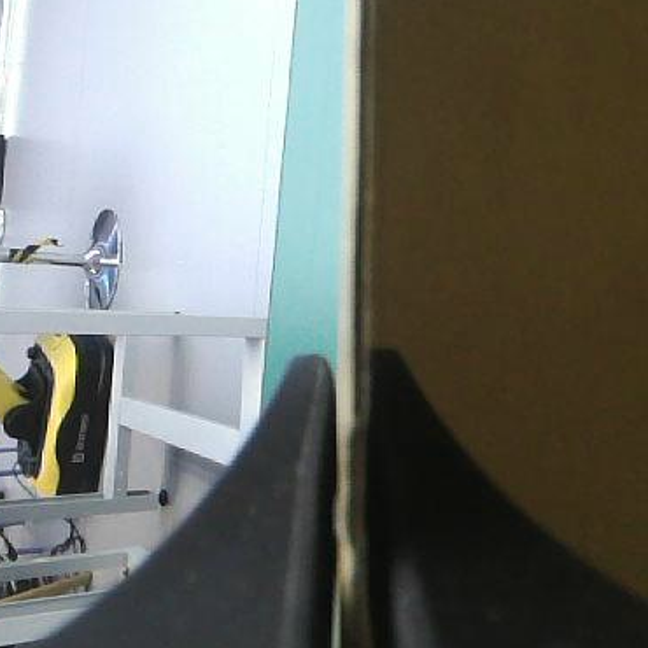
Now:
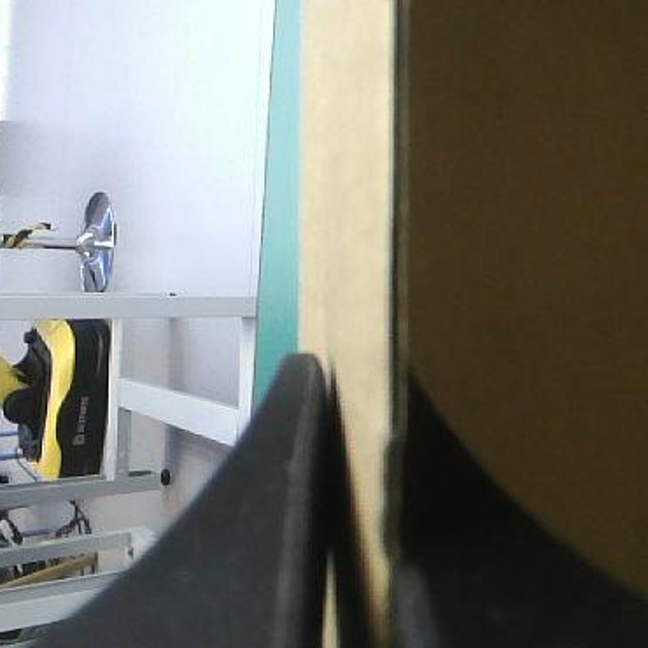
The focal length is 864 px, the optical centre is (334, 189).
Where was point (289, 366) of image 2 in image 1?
on the gripper
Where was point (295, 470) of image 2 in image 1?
on the gripper
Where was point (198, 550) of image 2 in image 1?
on the gripper
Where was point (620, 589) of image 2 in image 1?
on the gripper
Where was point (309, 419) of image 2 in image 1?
on the gripper
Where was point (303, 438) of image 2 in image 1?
on the gripper
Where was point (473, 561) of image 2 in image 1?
on the gripper
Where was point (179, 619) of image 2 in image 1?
on the gripper
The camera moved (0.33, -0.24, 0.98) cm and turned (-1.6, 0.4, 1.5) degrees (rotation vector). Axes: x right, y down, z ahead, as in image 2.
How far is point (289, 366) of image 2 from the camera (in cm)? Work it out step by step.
In image 1: it moves with the camera, so can't triangulate
Depth by eye ≈ 11.2 cm
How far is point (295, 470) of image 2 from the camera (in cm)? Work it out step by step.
In image 1: it moves with the camera, so can't triangulate
Depth by eye ≈ 8.6 cm
